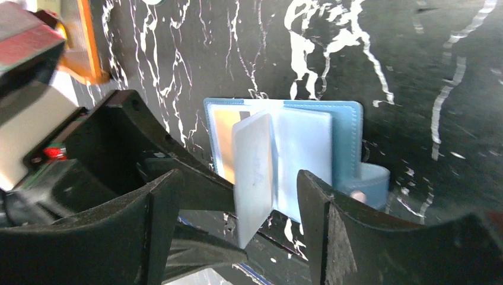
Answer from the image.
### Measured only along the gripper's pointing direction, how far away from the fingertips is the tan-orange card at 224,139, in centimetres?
Approx. 7.9 centimetres.

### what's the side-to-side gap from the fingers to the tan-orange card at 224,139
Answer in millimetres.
It's 17 millimetres left.

